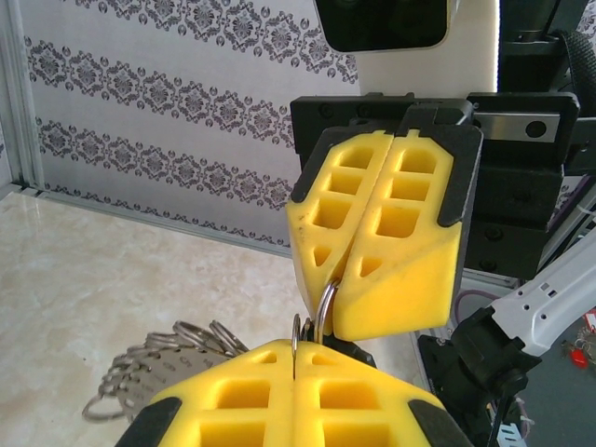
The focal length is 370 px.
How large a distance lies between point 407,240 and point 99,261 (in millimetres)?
562

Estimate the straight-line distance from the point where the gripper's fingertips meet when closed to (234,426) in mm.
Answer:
36

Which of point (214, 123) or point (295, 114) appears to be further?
point (214, 123)

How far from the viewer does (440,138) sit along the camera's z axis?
11.3 centimetres

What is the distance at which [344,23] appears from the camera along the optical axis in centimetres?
12.1

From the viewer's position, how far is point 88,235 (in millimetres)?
591

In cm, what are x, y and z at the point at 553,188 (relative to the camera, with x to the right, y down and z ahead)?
(9.1, -1.3, 12.6)

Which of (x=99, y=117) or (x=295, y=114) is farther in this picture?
(x=99, y=117)

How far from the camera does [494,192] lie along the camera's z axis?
0.14 meters

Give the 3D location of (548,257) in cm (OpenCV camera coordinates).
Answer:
(51.6, 6.2, 72.7)

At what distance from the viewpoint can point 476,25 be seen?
4.63 inches

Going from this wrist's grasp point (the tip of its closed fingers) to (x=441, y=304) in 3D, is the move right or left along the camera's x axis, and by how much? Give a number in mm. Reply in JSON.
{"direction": "right", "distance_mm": 40}

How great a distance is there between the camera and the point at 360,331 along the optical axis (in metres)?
0.10

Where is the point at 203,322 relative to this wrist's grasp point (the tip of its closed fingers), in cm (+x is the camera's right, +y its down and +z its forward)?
(-12.4, 10.0, 41.7)

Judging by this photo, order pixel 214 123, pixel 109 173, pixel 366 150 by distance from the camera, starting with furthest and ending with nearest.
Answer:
pixel 109 173 → pixel 214 123 → pixel 366 150

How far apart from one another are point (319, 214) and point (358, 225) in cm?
1.4

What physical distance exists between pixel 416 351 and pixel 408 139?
52.8cm

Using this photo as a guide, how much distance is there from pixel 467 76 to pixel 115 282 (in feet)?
1.72

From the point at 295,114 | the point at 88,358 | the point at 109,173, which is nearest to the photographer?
the point at 295,114

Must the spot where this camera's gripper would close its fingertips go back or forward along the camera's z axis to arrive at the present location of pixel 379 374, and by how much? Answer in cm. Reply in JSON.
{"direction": "back", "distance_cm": 2.0}

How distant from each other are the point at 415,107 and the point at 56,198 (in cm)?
71.5

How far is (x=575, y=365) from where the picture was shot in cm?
62.9

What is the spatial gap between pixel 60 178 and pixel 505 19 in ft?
2.55

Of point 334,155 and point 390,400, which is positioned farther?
point 334,155

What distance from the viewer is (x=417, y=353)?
0.56m

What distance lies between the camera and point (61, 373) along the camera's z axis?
40.5 centimetres

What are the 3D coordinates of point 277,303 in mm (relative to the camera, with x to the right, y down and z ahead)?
(-22, 120, 577)
